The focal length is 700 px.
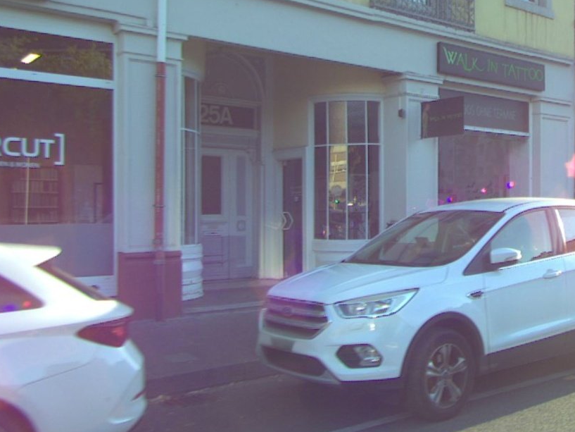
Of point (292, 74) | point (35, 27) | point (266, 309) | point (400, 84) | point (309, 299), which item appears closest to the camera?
point (309, 299)

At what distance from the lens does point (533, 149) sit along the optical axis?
45.1 ft

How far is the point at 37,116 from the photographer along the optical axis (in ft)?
44.4

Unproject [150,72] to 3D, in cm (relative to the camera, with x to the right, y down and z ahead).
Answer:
(-172, -176, 920)

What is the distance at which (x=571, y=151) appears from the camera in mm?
14064

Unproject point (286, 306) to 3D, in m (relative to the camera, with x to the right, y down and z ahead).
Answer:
(0.01, 0.69, 5.63)

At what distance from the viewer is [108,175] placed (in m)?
9.38

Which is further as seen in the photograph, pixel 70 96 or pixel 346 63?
pixel 70 96

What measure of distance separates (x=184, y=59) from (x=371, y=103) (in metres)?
4.57

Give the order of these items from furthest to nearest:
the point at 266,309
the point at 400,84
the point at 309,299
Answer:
1. the point at 400,84
2. the point at 266,309
3. the point at 309,299

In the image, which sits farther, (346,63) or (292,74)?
(292,74)

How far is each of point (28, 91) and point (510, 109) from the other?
9053 millimetres

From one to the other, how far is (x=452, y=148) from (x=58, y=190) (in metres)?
8.83

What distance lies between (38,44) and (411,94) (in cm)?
572

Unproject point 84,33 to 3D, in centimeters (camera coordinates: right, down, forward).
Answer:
(-246, -216, 896)

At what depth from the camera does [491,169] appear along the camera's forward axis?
15570 mm

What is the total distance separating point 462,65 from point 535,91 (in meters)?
2.43

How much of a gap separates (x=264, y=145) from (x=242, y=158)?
50cm

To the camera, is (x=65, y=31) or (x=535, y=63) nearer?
(x=65, y=31)

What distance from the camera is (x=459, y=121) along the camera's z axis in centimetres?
1249

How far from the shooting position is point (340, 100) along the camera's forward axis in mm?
13076

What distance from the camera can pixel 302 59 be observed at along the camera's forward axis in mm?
12443

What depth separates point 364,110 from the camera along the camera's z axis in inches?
570
